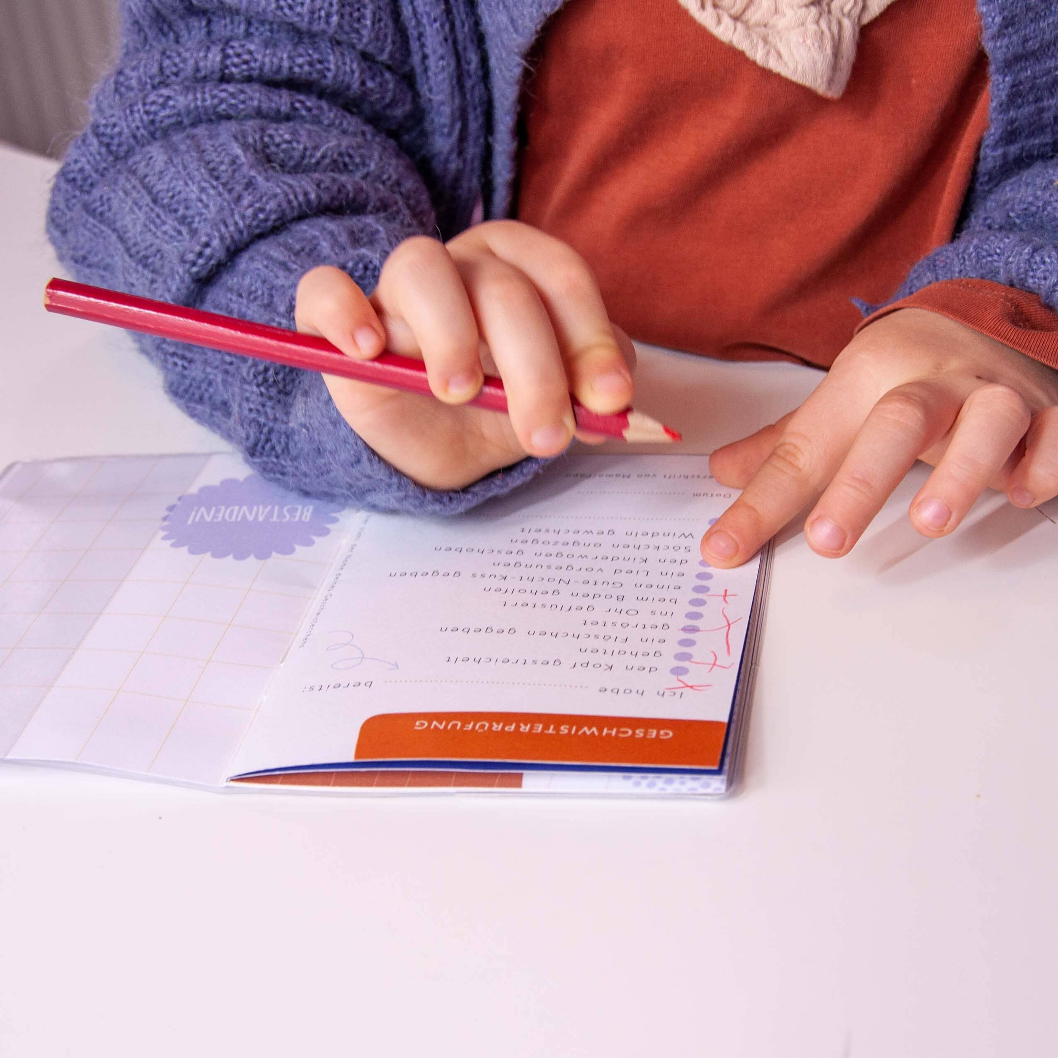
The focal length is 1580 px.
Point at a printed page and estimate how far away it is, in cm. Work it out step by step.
Location: (524, 633)
Edges: (266, 696), (756, 574)
Size in pixels = √((756 - 266)² + (696 - 574)²) = 505 px
True size ≈ 13.5 cm
Depth = focal length × true size / size in pixels = 1580 × 13.5 / 505 = 42.2 cm
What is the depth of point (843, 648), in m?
0.412
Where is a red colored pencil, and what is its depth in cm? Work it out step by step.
Location: (303, 353)
Edges: (44, 290), (679, 438)
Size in pixels = √((679 - 44)² + (438 - 290)²) = 652 px
True size ≈ 17.0 cm
Depth = focal length × true size / size in pixels = 1580 × 17.0 / 652 = 41.2 cm
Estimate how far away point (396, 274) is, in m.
0.430
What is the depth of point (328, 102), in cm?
55.4
